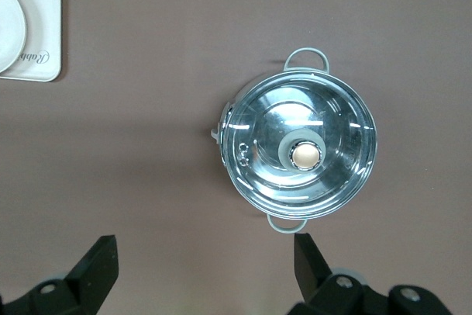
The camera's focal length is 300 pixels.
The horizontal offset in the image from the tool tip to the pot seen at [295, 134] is 11.5 centimetres right.
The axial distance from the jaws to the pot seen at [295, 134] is 27.5 centimetres.
